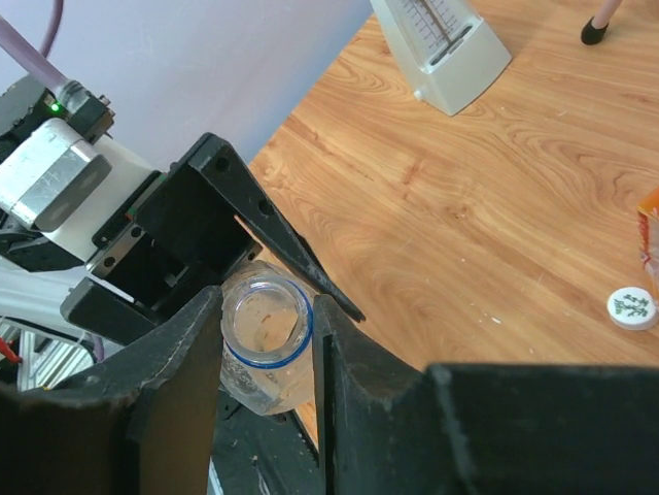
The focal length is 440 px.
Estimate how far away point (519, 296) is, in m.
0.38
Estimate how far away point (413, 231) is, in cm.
48.6
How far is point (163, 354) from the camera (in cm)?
9.0
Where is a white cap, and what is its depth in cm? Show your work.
Location: (634, 314)
Edge pixels: (633, 287), (633, 330)
Size in pixels = 330 − 287 = 43 px
Real size ≈ 3.1 cm
Depth = focal length × real size ÷ size in pixels = 440 × 3.1 ÷ 43 = 31.7 cm
